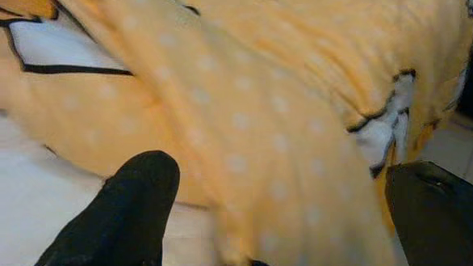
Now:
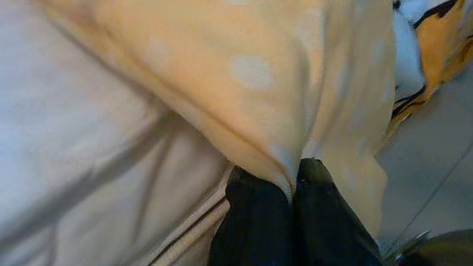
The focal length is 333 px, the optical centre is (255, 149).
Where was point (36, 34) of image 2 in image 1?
out of view
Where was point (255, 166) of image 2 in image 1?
moved
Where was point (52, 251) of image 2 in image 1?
out of view
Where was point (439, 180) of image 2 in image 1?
hidden
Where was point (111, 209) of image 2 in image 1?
out of view
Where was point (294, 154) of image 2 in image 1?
moved
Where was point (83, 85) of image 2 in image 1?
out of view
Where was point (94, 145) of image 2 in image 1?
out of view
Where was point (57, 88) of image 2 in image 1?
out of view
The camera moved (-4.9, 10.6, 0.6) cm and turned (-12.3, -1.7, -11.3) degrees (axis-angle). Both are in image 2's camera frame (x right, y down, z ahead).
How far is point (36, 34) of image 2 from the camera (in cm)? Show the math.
Same point in image 1: out of view, so can't triangulate
Estimated depth ≈ 19.4 cm
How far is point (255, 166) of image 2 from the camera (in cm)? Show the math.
Same point in image 1: it moved, so can't triangulate
Estimated depth ≈ 7.1 cm
